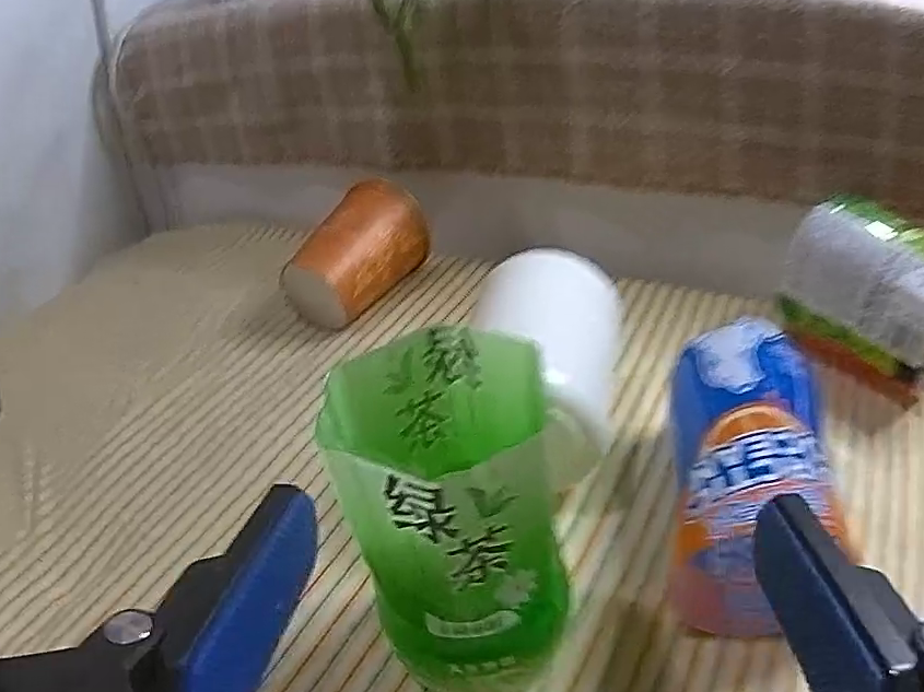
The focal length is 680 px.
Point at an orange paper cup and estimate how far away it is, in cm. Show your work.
Position in the image: (374, 238)
Edges: (299, 312), (414, 198)
Size in the image = sqrt((414 - 299)**2 + (312 - 198)**2) = 162 px
Actual size ~ 10.7 cm
Distance = focal length * actual size / size in the image = 680 * 10.7 / 162 = 44.9 cm
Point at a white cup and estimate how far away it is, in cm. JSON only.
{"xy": [551, 297], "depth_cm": 29.6}
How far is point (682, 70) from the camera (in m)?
0.39
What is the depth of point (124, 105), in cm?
53.8
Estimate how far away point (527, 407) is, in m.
0.19
